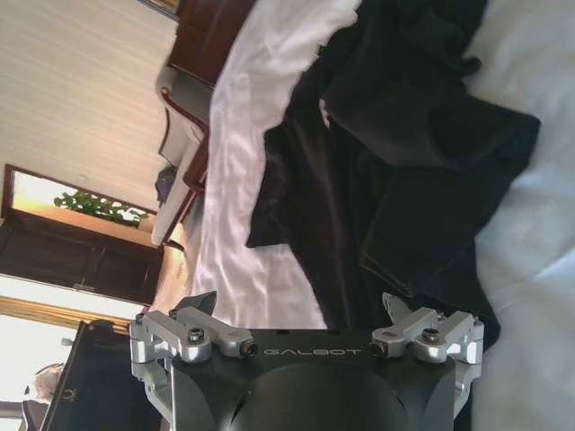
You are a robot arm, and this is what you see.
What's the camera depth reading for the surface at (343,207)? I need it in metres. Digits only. 0.39
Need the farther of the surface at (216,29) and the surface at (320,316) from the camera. surface at (216,29)
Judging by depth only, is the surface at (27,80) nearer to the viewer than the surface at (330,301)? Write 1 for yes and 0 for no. 0
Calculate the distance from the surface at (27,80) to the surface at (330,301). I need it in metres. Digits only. 4.15
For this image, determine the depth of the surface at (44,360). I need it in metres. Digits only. 4.15
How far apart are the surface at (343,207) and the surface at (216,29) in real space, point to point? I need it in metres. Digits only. 2.87
